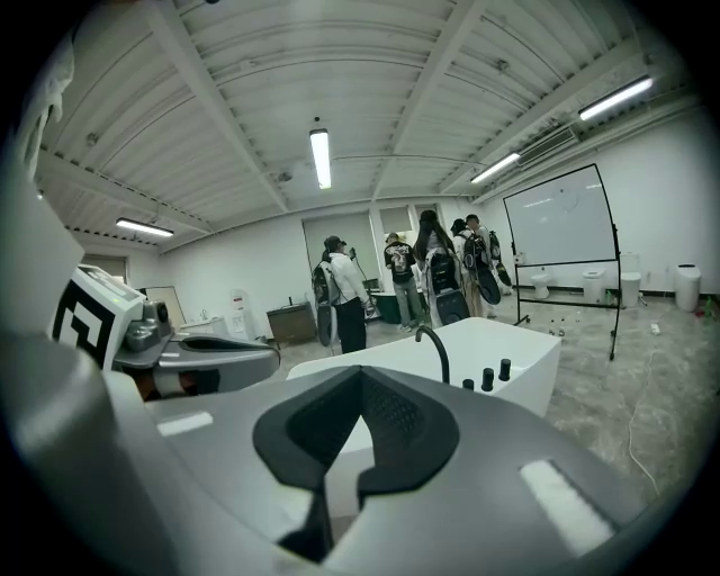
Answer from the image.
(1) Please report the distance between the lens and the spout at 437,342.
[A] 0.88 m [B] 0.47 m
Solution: [B]
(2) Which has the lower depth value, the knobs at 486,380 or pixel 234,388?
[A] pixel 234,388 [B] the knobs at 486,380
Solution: [A]
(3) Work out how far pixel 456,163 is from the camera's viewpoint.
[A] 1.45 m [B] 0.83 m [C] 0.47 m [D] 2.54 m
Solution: [D]
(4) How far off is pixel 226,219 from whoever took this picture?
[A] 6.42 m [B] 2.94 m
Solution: [B]
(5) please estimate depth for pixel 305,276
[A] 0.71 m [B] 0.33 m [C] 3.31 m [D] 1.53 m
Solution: [C]
